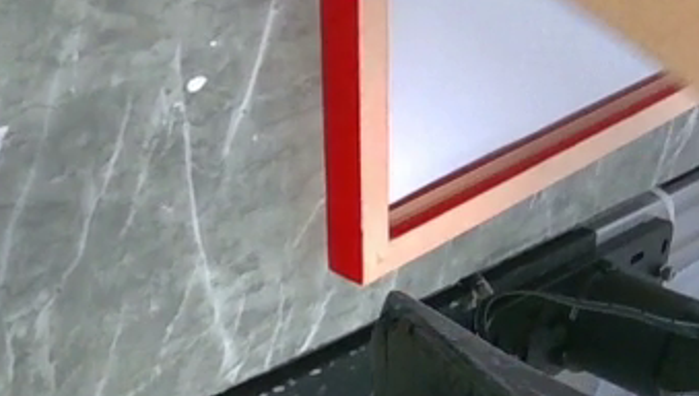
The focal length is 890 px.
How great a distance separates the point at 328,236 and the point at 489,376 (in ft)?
0.933

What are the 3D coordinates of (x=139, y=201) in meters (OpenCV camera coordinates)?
(-0.075, 0.001, 0.310)

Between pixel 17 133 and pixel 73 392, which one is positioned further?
pixel 73 392

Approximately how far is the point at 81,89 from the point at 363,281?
158 mm

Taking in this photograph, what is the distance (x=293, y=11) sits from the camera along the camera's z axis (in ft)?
1.115

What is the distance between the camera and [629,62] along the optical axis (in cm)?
54.0

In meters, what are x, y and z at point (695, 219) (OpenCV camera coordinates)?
(0.233, 0.015, 0.677)

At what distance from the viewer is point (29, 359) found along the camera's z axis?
29.3 cm

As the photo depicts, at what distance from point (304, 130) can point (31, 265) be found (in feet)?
0.416

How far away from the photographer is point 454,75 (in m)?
0.422

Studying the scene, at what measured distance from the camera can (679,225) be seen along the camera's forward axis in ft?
2.167

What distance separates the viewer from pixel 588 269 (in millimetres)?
560

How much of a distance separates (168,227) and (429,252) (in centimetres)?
16.8

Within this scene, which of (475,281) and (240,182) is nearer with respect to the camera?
(240,182)

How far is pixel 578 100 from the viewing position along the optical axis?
1.660 ft

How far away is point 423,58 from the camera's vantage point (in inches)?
15.81

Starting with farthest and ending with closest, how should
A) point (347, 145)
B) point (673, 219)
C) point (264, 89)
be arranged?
1. point (673, 219)
2. point (347, 145)
3. point (264, 89)

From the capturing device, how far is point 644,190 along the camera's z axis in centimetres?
61.3

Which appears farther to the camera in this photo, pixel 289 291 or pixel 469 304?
pixel 469 304

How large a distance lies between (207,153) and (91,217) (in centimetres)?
5.2

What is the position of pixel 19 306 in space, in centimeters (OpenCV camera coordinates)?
(-11.0, 3.7, 28.4)

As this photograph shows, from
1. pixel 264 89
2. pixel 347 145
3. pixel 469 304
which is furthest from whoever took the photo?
pixel 469 304

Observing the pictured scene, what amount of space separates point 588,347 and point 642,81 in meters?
0.154
